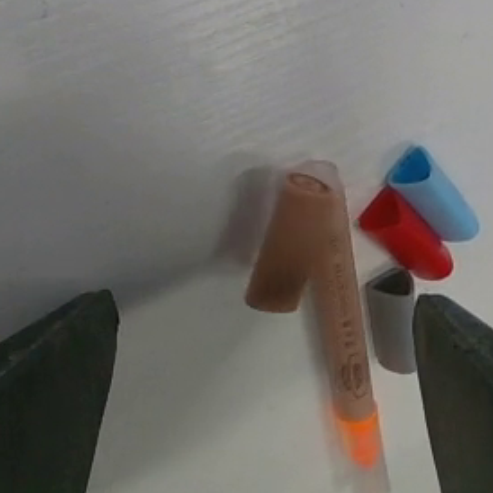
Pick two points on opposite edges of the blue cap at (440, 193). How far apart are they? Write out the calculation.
Physical span: about 1.2 cm
Endpoints: (420, 213), (452, 182)
Span in pixels = sqrt((452 - 420)^2 + (213 - 182)^2) = 45 px
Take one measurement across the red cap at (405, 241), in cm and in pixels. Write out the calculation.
Physical span: about 1.2 cm
Endpoints: (392, 254), (426, 221)
Span in pixels = sqrt((426 - 392)^2 + (254 - 221)^2) = 47 px
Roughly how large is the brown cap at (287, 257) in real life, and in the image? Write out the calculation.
Physical span: about 3.4 cm
Endpoints: (269, 311), (315, 177)
Span in pixels = sqrt((315 - 269)^2 + (311 - 177)^2) = 142 px
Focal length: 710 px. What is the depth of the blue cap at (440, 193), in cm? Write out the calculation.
Distance = focal length * physical span / span in pixels = 710 * 1.2 / 45 = 18.9 cm
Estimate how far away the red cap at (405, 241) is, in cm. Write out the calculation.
Distance = focal length * physical span / span in pixels = 710 * 1.2 / 47 = 18.1 cm
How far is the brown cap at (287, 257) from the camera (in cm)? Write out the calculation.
Distance = focal length * physical span / span in pixels = 710 * 3.4 / 142 = 17.0 cm
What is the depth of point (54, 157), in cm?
13.1
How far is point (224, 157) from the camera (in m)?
0.150
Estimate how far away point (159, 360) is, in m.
0.165
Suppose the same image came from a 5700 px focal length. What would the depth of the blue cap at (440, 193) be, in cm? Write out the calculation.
Distance = focal length * physical span / span in pixels = 5700 * 1.2 / 45 = 152.0 cm
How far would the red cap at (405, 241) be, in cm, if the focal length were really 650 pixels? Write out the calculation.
Distance = focal length * physical span / span in pixels = 650 * 1.2 / 47 = 16.6 cm
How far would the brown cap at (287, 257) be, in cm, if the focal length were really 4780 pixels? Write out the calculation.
Distance = focal length * physical span / span in pixels = 4780 * 3.4 / 142 = 114.5 cm
